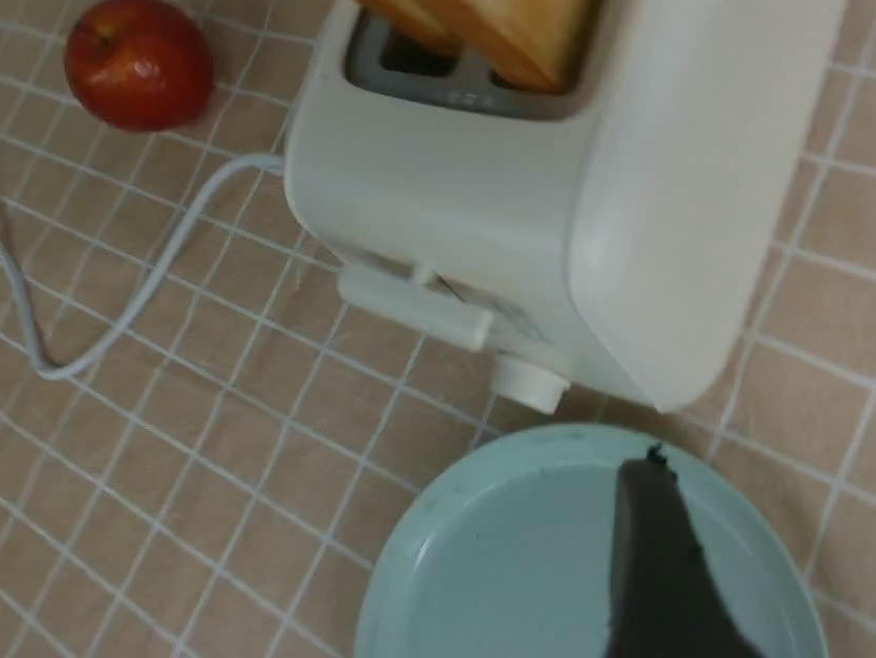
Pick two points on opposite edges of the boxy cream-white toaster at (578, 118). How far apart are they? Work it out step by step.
True span: about 17.9 cm
Endpoints: (319, 37), (786, 184)
Apparent span = sqrt((786 - 319)^2 + (184 - 37)^2) = 490 px
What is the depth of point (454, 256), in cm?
28.1
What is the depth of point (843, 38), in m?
0.413
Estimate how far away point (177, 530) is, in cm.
49.6
